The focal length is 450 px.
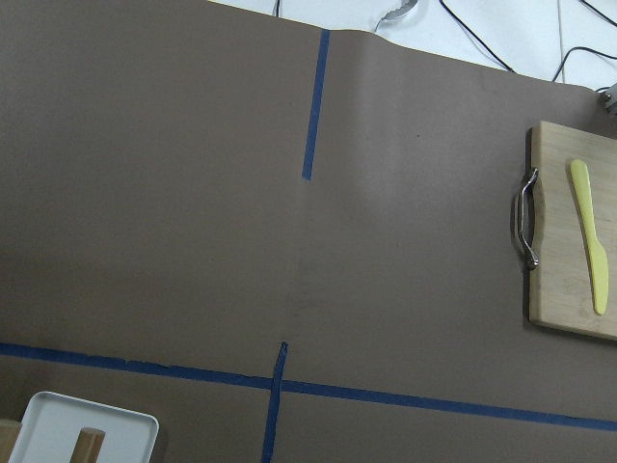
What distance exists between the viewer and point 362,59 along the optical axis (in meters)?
0.523

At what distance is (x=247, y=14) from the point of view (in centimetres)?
51.3

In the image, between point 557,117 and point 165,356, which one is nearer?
point 165,356

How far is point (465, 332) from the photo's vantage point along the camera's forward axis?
0.452 metres

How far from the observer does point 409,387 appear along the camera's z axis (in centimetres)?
42.7

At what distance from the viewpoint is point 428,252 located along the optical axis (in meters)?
0.470

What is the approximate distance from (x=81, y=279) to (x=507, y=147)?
1.560 feet

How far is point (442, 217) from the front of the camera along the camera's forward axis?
1.588 feet

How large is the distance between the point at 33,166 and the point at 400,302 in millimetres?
377

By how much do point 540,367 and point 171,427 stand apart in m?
0.362

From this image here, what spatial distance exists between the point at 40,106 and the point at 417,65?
41.3 centimetres

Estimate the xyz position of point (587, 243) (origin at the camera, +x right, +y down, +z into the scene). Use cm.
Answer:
(30.5, 1.0, 49.0)

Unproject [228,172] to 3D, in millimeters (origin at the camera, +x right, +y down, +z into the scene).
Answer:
(-82, -63, 455)

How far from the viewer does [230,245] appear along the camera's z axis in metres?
0.434

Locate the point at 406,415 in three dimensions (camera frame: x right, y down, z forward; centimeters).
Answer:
(9.1, 16.9, 41.9)

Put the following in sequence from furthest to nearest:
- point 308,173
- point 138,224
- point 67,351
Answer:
1. point 308,173
2. point 138,224
3. point 67,351

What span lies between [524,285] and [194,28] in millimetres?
456

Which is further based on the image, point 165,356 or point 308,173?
point 308,173

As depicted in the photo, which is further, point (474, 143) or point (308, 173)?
point (474, 143)

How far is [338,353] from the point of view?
424 mm

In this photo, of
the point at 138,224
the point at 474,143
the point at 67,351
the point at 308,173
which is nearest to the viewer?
the point at 67,351

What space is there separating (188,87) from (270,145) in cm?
10.6

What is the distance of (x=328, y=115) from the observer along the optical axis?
494mm
